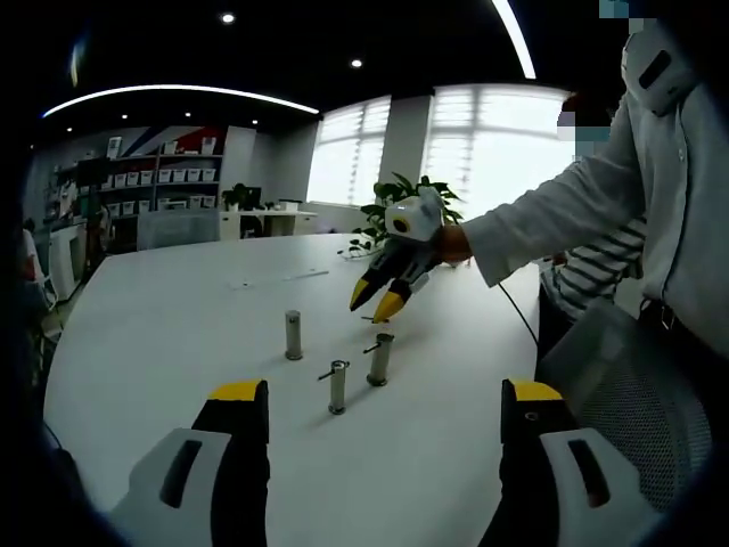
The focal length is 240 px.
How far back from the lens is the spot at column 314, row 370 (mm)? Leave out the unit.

279

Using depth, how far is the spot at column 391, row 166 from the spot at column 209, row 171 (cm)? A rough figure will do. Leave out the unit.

378

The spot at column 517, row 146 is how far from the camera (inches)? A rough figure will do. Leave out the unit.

78

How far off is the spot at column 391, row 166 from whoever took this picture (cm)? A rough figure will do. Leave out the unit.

297

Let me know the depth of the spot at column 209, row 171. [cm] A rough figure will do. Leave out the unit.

362

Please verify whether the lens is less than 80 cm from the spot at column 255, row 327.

yes

